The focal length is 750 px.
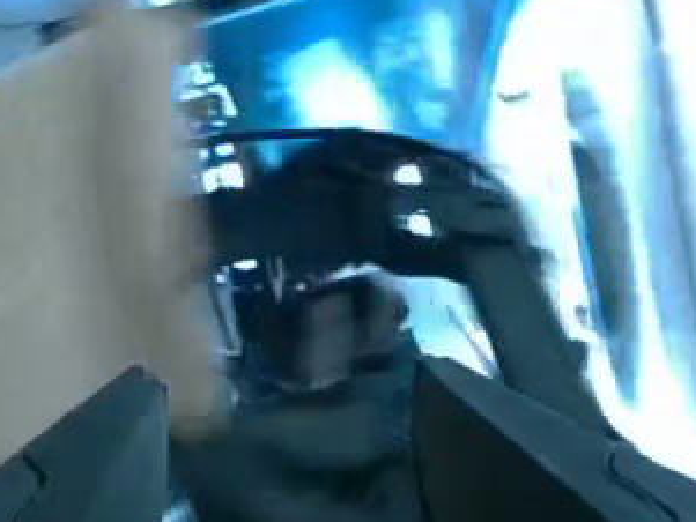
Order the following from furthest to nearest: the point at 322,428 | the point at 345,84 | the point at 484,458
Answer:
1. the point at 345,84
2. the point at 322,428
3. the point at 484,458

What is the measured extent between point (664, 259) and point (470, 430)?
455.8 cm

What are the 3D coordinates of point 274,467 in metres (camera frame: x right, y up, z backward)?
(-0.023, -0.064, -0.231)

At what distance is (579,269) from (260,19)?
12.762ft

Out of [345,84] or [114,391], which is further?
[345,84]

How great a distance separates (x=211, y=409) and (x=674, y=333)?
14.841 feet

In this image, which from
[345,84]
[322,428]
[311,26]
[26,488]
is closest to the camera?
[26,488]

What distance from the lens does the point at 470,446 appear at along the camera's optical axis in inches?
3.55

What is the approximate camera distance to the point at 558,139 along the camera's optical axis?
175.98 inches

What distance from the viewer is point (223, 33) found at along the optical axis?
90.9 cm

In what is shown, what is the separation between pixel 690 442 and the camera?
14.379 feet

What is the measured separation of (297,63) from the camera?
1.010 meters

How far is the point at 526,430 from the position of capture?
0.084m

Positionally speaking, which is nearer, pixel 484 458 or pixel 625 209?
pixel 484 458

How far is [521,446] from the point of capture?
80mm

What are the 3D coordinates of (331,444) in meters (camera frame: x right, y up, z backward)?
(-0.006, -0.059, -0.244)

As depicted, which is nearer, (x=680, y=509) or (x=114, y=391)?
(x=680, y=509)

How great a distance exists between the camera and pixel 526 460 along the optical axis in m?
0.078

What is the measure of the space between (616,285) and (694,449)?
3.081 ft

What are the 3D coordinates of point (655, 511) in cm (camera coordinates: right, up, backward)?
(2.5, -2.1, -6.8)

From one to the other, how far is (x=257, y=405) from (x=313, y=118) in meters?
0.943

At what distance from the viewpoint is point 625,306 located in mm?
4484

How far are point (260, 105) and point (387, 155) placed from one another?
0.627 metres
